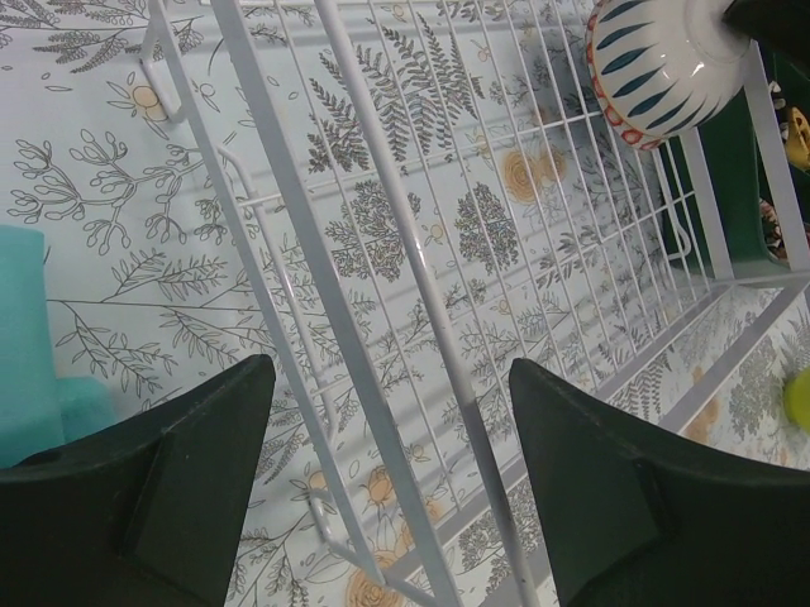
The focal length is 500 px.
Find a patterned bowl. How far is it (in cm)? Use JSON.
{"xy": [665, 60], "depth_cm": 31.4}
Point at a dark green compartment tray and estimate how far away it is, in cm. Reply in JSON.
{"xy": [727, 135], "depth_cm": 40.1}
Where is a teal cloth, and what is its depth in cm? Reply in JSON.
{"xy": [85, 401], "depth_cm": 19.1}
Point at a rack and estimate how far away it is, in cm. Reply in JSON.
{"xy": [584, 296], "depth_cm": 39.5}
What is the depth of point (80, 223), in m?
0.206
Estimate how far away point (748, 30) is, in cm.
30.1
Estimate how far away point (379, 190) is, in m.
0.293
